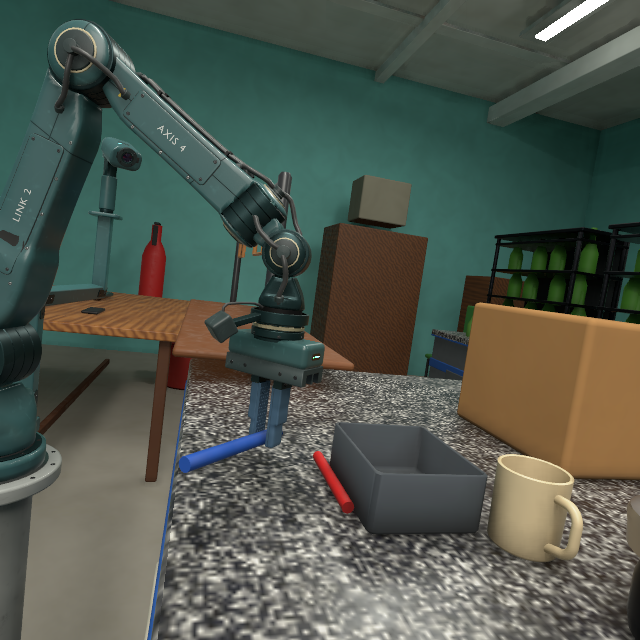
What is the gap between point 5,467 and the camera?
1.782 feet

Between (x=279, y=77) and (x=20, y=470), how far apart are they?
6080mm

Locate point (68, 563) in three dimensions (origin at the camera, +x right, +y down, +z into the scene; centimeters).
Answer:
(-96.3, 93.2, 175.9)

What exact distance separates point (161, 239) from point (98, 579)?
4516 millimetres

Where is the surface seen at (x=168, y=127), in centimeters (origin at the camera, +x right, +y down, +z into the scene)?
(-17.0, -21.6, 51.6)

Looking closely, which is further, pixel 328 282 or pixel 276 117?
pixel 276 117

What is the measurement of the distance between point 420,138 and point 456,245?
1.558 meters

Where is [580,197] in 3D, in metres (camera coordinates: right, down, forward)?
(3.969, -1.866, 7.002)

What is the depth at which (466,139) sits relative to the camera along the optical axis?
6.434 meters

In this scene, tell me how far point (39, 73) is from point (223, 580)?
631.5 centimetres

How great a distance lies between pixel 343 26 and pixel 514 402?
5.361 meters

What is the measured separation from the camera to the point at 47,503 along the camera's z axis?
7.031 feet

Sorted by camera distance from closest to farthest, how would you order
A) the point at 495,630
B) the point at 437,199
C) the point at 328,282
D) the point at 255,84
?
the point at 495,630
the point at 328,282
the point at 255,84
the point at 437,199

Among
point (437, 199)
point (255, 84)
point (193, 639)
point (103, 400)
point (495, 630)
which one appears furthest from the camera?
point (437, 199)

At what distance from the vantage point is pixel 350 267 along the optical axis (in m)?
5.204

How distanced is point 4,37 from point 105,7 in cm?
112.0

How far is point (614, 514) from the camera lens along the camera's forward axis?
678mm

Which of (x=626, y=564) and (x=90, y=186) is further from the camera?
(x=90, y=186)

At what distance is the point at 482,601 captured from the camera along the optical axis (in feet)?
1.449

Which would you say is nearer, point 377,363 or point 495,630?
point 495,630

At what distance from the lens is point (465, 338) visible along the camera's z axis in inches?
167.00

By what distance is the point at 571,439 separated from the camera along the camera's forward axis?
30.72 inches

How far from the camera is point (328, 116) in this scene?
5930 millimetres
